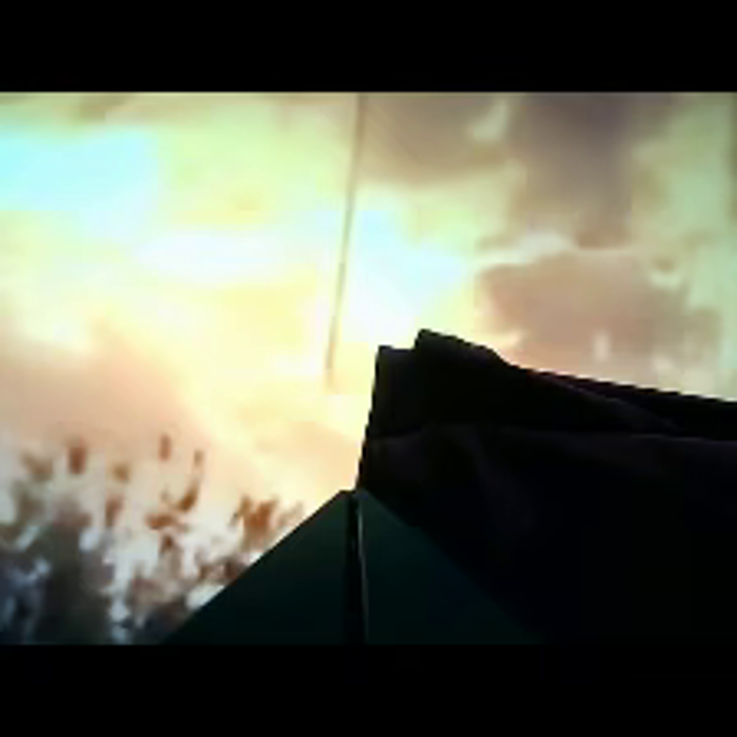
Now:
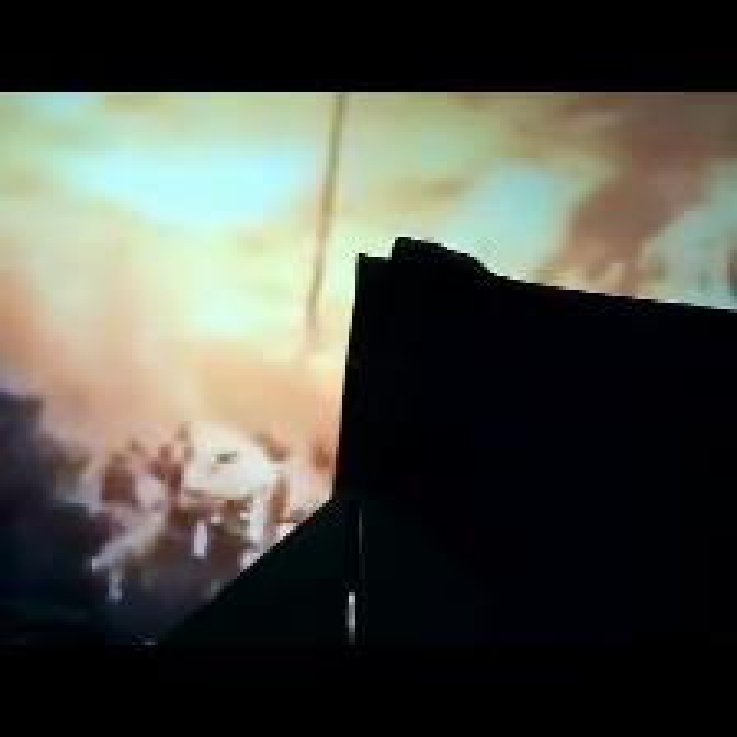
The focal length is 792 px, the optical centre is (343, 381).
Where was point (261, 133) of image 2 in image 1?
[275, 206]
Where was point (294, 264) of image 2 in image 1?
[305, 325]
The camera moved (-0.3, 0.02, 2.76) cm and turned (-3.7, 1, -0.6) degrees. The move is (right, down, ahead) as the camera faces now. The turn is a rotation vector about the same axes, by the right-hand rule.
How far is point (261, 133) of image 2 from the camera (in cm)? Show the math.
In image 1: (275, 206)
Lens distortion: small
Corrected for the turn = (275, 206) rotated by (3.7, -1, 0.6) degrees = (262, 150)
Shift in y = 150 − 133 = 17 px
Pixels from centre = 150 − 381 = -231 px
Depth = (focal length × move down − pixels from centre × move ahead) / shift = (792 × 0.02 − (-231) × 2.76) / 17 = (15.84 − (-637.56)) / 17 = 653.4 / 17 = 38.4 cm
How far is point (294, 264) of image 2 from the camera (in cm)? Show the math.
In image 1: (305, 325)
Lens distortion: small
Corrected for the turn = (305, 325) rotated by (3.7, -1, 0.6) degrees = (292, 273)
Shift in y = 273 − 264 = 9 px, too small to triangulate
Depth by eye ≈ 37.1 cm
